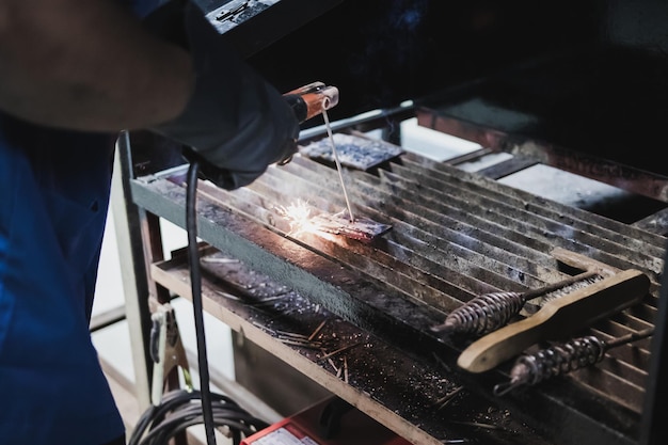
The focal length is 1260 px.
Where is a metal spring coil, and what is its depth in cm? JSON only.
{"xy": [558, 360], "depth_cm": 143.6}
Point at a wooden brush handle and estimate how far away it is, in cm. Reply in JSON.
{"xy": [557, 320], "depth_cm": 149.3}
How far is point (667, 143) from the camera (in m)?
2.123
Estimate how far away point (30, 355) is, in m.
1.529
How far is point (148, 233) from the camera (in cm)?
217.3
